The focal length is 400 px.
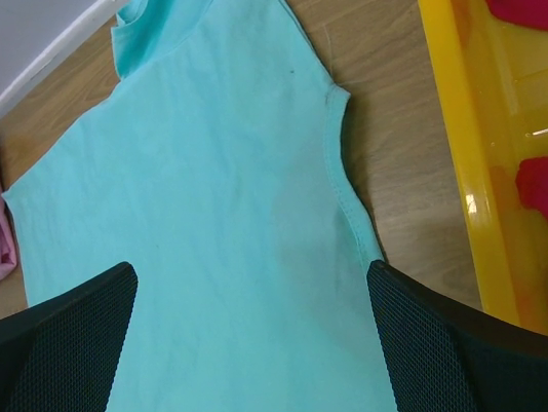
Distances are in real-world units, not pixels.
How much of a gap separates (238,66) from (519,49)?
0.189 metres

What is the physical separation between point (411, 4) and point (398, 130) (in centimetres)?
7.1

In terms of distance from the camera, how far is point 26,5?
1.460ft

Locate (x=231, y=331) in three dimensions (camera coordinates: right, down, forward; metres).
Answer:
(-0.035, 0.102, 0.325)

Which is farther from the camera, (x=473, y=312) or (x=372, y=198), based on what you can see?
(x=372, y=198)

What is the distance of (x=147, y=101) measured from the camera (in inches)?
15.24

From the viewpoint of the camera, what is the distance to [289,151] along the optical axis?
0.932 feet

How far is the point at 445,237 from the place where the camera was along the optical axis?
0.222m

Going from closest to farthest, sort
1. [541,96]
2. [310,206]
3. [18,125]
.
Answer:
[541,96], [310,206], [18,125]

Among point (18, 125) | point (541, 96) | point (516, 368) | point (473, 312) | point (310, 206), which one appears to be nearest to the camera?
point (516, 368)

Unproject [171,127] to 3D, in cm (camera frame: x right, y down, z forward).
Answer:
(-9.3, -7.1, 36.5)

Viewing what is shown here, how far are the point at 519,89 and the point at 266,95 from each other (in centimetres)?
16.2

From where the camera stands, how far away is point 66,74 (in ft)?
1.634

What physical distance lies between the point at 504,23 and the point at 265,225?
18.7 cm

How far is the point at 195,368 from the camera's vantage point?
0.354 m

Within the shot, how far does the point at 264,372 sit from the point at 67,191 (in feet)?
1.137

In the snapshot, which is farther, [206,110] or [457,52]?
[206,110]

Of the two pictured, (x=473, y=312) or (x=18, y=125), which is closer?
(x=473, y=312)

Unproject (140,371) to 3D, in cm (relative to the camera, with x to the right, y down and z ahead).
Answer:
(-14.0, 17.2, 41.1)

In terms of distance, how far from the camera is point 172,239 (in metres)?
0.369

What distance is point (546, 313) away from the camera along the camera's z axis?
0.573 feet

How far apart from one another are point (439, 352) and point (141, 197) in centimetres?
35.6

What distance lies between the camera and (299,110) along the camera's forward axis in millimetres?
277
